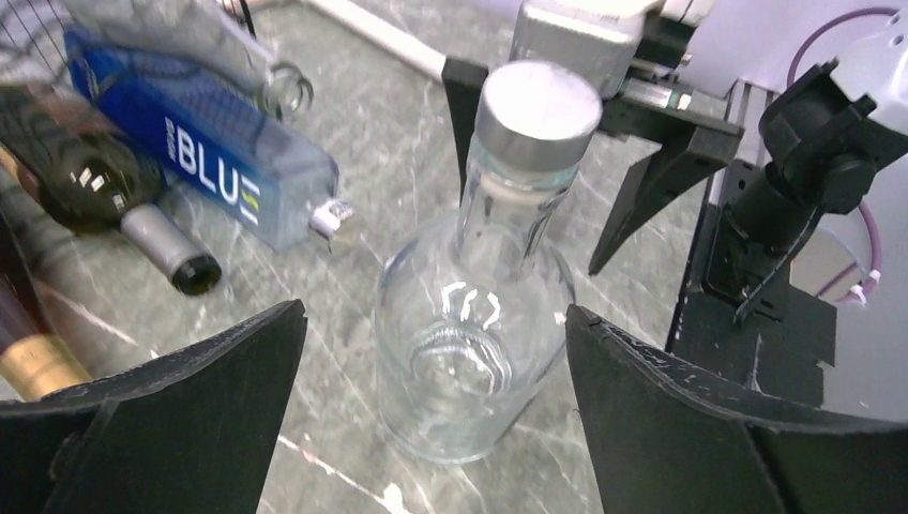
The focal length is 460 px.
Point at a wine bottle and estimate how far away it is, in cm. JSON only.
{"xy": [77, 165], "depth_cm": 30.1}
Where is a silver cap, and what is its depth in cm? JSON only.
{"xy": [540, 104], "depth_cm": 12.2}
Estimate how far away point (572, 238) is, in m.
0.416
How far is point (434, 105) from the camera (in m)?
0.507
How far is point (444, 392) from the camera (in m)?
0.189
